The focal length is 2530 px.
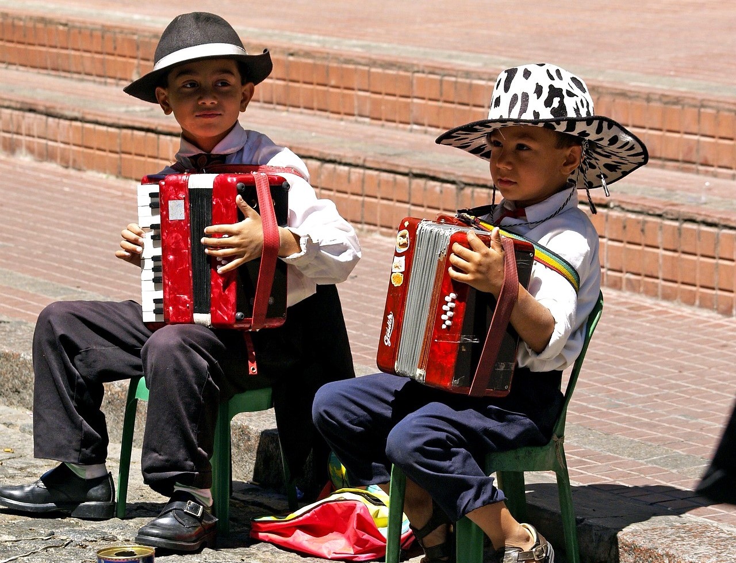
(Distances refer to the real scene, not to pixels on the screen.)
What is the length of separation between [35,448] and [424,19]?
15247mm

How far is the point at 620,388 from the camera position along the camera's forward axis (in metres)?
9.98

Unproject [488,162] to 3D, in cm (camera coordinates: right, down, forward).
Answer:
(71, -70, 1492)

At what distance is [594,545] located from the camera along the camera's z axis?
696 centimetres

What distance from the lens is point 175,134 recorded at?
16.7m

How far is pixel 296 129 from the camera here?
55.7 ft

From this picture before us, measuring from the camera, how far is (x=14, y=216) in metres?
15.5

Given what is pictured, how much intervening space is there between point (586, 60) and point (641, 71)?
2.80 feet

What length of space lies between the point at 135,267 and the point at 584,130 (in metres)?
7.02

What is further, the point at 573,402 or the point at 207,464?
the point at 573,402

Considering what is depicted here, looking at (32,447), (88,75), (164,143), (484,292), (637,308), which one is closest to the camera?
(484,292)

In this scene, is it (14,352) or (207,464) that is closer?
(207,464)

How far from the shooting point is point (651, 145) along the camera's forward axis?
15258 mm

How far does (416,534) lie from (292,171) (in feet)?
4.24

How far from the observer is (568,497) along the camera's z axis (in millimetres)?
6820

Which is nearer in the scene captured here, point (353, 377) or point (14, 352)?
point (353, 377)

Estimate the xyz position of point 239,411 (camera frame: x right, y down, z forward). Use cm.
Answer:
(-38, 38, 743)

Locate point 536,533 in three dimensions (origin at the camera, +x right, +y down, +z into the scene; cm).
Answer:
(44, 66, 665)

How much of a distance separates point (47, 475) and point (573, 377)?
1920 mm

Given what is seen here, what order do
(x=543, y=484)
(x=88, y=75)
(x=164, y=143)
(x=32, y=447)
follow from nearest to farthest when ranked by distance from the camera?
(x=543, y=484)
(x=32, y=447)
(x=164, y=143)
(x=88, y=75)

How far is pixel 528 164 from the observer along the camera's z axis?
680 cm

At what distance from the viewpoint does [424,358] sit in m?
6.42

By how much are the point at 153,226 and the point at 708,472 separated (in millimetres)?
3681
